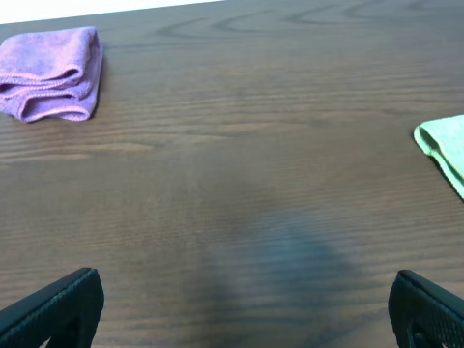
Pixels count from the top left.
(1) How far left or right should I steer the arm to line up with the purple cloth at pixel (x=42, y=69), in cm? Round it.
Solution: Left by 22 centimetres
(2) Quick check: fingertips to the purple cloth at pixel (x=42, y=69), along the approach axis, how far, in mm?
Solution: Roughly 277 millimetres
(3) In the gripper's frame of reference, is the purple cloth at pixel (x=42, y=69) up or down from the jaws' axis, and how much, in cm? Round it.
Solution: Up by 3 centimetres
